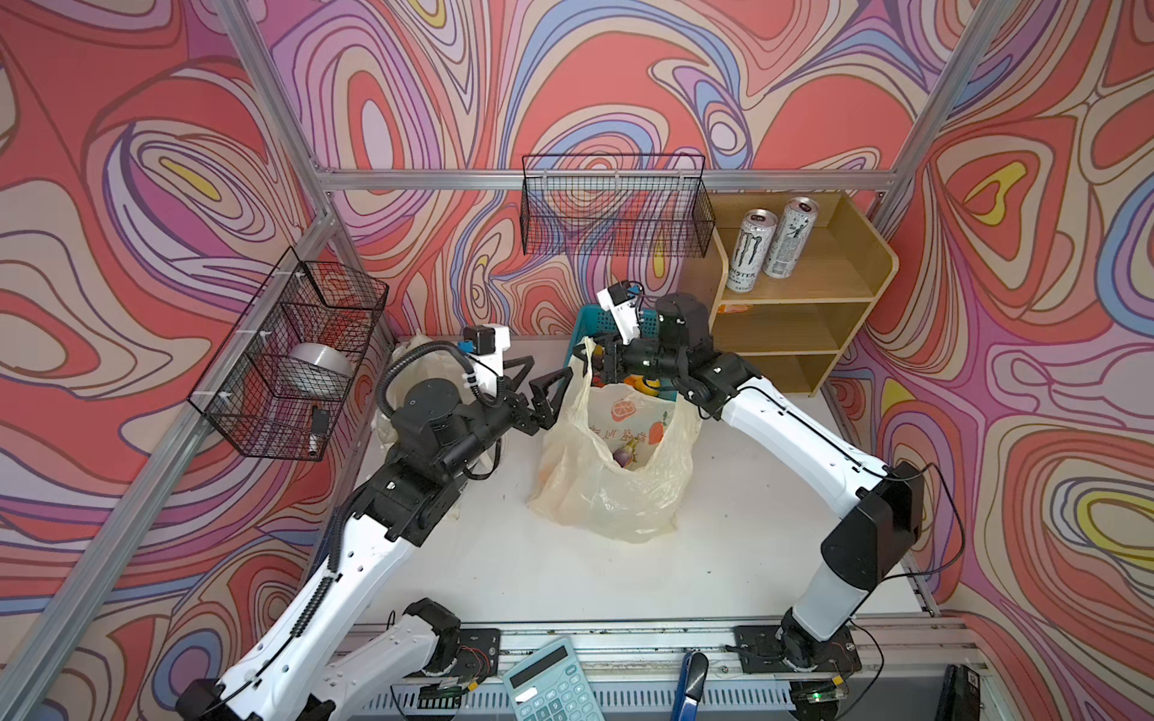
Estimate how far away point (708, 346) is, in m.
0.611
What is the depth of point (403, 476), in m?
0.480
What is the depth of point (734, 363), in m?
0.588
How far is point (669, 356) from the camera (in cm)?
63.6
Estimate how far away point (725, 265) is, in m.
0.808
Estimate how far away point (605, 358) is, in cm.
68.9
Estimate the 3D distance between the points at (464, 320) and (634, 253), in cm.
50.0
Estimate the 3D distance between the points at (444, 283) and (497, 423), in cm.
72.6
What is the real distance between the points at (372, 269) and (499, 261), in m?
0.319
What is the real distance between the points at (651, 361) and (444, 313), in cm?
75.8
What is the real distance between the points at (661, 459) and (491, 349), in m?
0.400
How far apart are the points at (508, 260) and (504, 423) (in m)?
0.661
